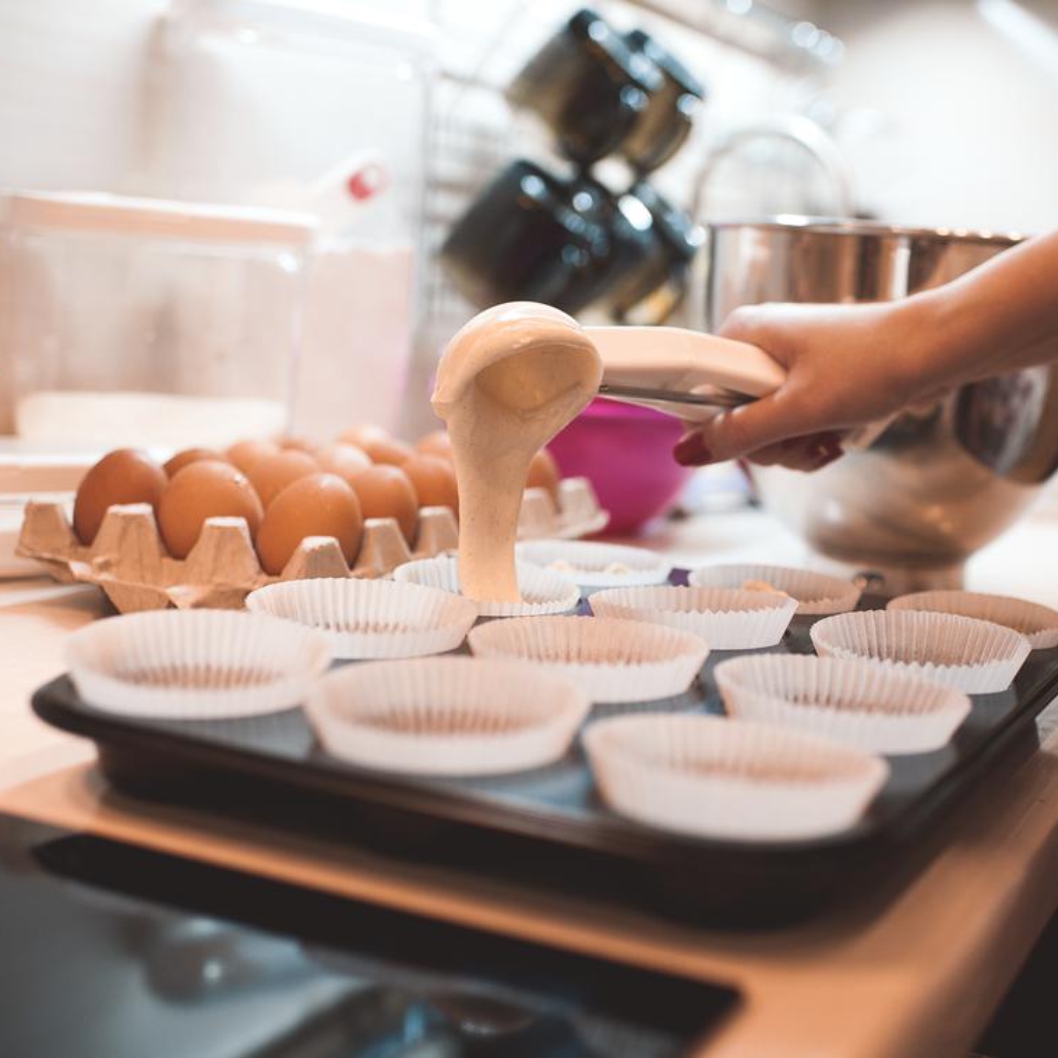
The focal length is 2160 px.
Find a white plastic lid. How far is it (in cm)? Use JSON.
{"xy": [154, 218], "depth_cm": 105.3}
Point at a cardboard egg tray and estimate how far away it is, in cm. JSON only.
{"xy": [237, 563], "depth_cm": 93.2}
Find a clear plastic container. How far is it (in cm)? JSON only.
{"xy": [151, 317], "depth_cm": 112.3}
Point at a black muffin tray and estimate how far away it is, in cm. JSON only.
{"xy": [570, 800], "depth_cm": 68.5}
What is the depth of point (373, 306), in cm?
124.1
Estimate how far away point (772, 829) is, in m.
0.668
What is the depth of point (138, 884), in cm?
68.3
